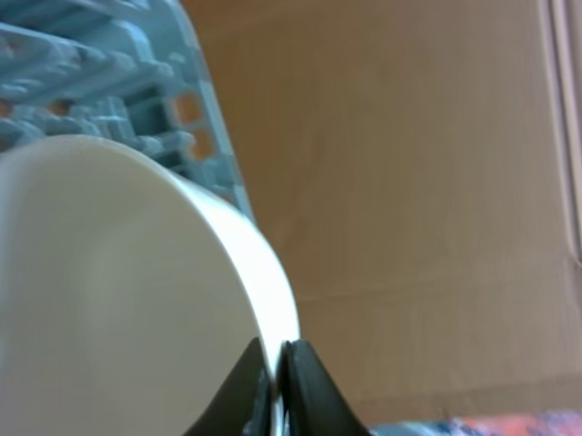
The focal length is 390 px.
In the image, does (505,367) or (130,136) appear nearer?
(130,136)

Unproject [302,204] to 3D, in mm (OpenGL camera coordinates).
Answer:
(15, 19, -530)

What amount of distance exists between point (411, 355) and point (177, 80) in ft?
1.532

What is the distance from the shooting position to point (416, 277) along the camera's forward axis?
1.735ft

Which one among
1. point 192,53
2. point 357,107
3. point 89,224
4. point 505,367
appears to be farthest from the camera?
point 505,367

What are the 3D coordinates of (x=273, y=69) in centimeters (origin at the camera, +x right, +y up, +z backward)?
(-2.2, 18.7, -49.4)

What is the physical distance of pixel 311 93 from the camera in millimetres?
494

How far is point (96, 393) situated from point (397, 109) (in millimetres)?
443

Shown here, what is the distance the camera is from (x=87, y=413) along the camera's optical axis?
136 mm

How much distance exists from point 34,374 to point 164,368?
4.8 centimetres

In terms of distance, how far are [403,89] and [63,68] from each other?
0.368m

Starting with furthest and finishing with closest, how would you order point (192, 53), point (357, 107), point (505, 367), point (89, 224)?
point (505, 367) → point (357, 107) → point (192, 53) → point (89, 224)

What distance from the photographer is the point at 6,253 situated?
0.130m

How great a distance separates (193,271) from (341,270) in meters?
0.427

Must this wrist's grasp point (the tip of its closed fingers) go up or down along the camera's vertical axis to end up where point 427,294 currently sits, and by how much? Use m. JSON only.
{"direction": "down", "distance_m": 0.069}

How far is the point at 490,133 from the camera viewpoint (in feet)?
1.549

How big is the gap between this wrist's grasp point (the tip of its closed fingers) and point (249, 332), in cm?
2.9

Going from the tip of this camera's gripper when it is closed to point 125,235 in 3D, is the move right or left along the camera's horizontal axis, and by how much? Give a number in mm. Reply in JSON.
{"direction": "left", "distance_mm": 55}

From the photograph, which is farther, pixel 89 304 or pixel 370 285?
pixel 370 285

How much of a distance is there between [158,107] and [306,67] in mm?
215

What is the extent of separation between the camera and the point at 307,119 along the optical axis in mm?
502

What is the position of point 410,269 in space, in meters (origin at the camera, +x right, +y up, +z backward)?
(0.158, -0.068, -0.527)

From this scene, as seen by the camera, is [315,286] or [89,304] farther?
[315,286]

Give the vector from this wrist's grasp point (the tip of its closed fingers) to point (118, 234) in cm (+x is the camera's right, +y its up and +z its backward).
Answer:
(-5.8, 2.9, -4.2)

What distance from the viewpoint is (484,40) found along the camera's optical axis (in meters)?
0.450

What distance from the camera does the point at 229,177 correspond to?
0.354m

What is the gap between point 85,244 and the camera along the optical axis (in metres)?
0.138
